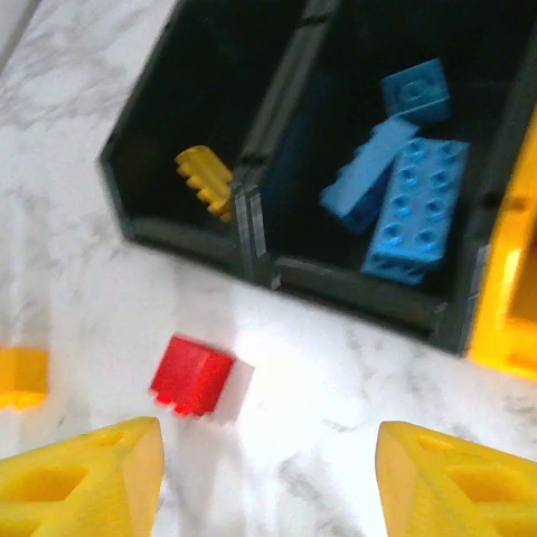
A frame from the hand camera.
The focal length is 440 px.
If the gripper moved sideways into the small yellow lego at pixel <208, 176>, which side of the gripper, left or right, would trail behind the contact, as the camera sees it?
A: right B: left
A: right
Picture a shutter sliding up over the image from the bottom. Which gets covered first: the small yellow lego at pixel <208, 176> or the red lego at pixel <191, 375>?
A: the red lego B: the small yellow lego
A: the red lego
